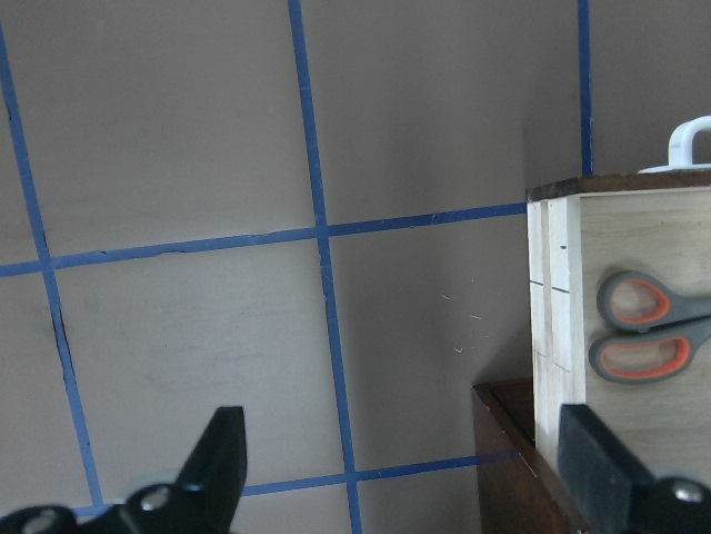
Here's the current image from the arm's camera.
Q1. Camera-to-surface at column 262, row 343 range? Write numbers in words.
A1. forty-six centimetres

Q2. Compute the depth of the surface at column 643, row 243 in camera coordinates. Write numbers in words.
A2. thirty-five centimetres

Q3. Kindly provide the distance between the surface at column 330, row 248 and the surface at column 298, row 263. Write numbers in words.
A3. three centimetres

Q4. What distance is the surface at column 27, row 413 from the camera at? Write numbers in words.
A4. forty-six centimetres

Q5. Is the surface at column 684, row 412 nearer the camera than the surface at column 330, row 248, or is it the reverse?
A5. the surface at column 684, row 412

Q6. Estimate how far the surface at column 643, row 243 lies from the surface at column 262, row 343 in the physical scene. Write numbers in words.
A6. thirty-two centimetres

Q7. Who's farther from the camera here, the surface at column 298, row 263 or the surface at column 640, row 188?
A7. the surface at column 298, row 263

